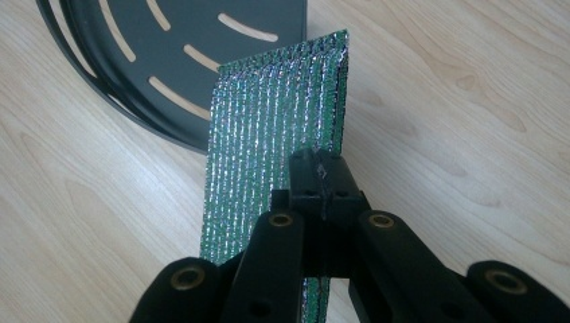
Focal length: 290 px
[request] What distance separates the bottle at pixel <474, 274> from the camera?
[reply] not visible
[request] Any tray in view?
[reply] yes
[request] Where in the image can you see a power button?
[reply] not found
